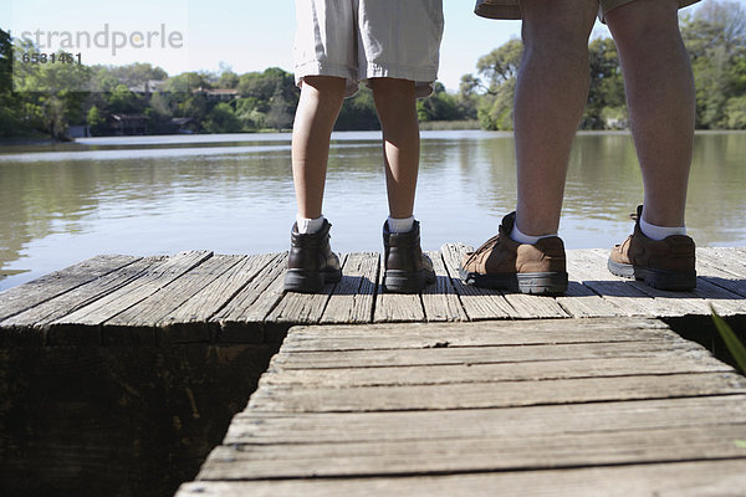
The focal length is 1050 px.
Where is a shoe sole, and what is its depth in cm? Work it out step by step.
Pixel: (520, 282)
Endpoints: (461, 278), (566, 283)
Size in the image = sqrt((566 - 461)**2 + (283 - 278)**2) = 105 px
True size ~ 25.3 cm
Depth = focal length * true size / size in the image = 1050 * 25.3 / 105 = 253.0 cm
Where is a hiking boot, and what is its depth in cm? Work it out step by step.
Pixel: (516, 264)
Endpoints: (463, 261), (565, 266)
Size in the image = sqrt((565 - 463)**2 + (266 - 261)**2) = 102 px
True size ~ 25.2 cm
Depth = focal length * true size / size in the image = 1050 * 25.2 / 102 = 259.4 cm
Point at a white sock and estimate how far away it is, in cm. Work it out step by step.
Pixel: (526, 237)
Endpoints: (510, 234), (556, 235)
Size in the image = sqrt((556 - 510)**2 + (235 - 234)**2) = 46 px
True size ~ 11.5 cm
Depth = focal length * true size / size in the image = 1050 * 11.5 / 46 = 262.5 cm
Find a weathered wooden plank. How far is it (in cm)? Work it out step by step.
Pixel: (500, 373)
Endpoints: (261, 380), (727, 365)
Size in the image = sqrt((727 - 261)**2 + (380 - 365)**2) = 466 px
True size ~ 87.7 cm
Depth = focal length * true size / size in the image = 1050 * 87.7 / 466 = 197.6 cm
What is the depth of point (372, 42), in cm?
252.4
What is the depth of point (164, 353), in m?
2.325
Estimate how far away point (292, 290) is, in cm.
258.4
